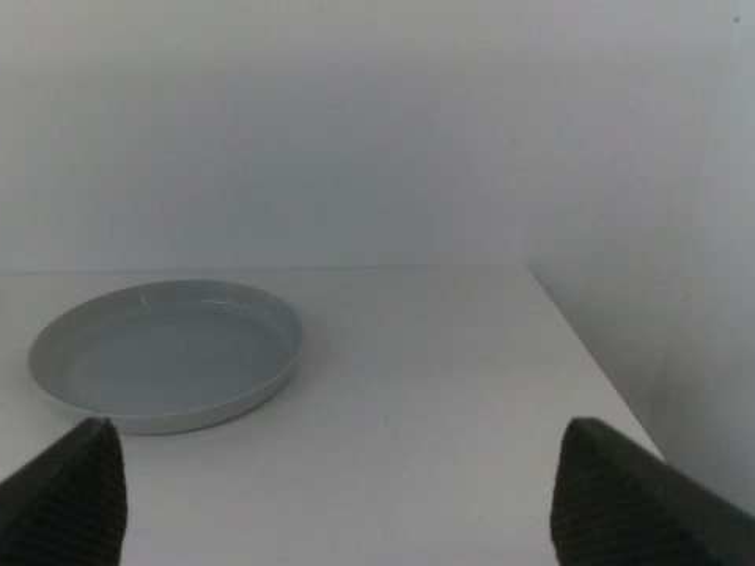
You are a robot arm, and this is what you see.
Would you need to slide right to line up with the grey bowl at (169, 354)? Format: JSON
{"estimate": false}
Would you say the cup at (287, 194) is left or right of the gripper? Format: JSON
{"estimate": null}
